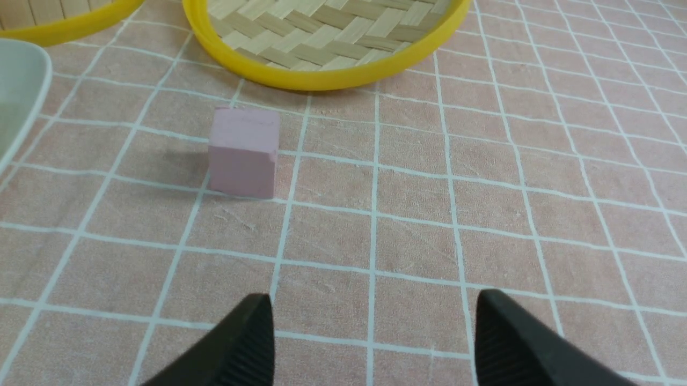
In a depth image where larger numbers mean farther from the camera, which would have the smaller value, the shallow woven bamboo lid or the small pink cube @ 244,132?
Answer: the small pink cube
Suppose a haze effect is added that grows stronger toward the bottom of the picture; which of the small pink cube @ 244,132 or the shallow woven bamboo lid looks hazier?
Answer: the small pink cube
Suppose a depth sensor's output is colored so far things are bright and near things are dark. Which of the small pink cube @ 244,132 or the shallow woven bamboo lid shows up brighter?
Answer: the shallow woven bamboo lid
